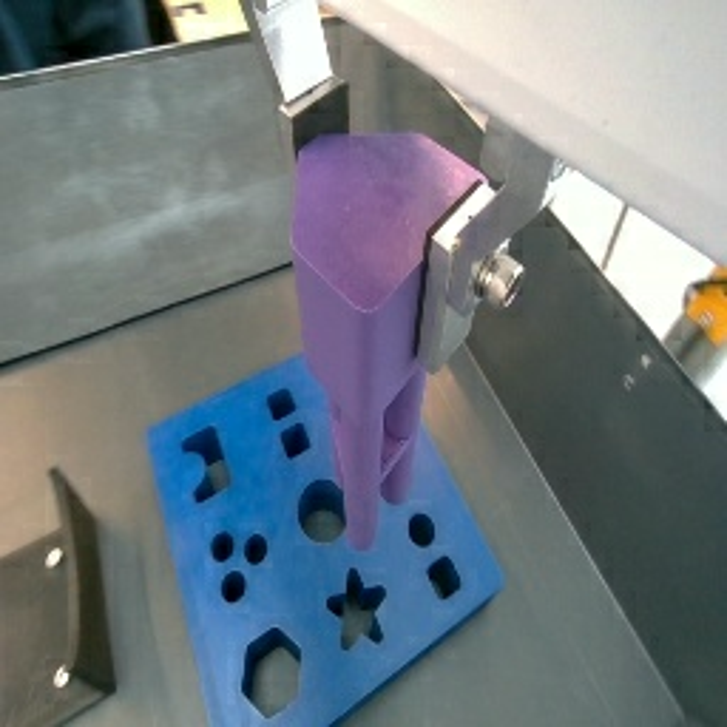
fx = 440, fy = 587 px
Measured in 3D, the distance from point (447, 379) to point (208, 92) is 373 mm.
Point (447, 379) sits 502 mm from the camera.
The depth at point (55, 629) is 355 mm.
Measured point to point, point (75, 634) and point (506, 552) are 354 mm apart.
